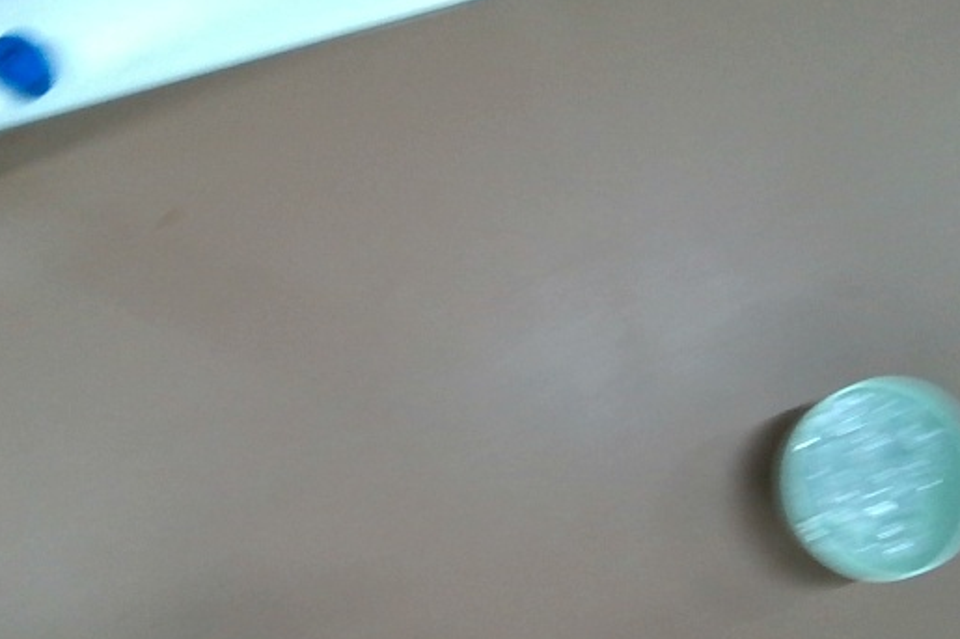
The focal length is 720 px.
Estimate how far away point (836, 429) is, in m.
0.495
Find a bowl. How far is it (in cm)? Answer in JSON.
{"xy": [886, 479], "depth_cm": 50.0}
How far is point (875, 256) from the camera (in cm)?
55.0
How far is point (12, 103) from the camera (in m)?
0.506
